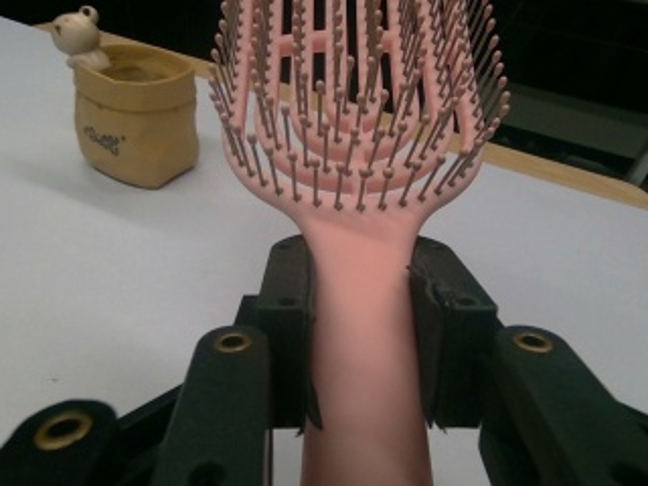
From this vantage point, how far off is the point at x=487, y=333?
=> About 2.9 inches from the camera.
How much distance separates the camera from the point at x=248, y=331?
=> Roughly 2.8 inches from the viewpoint.
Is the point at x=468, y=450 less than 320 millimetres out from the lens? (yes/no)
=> Yes.
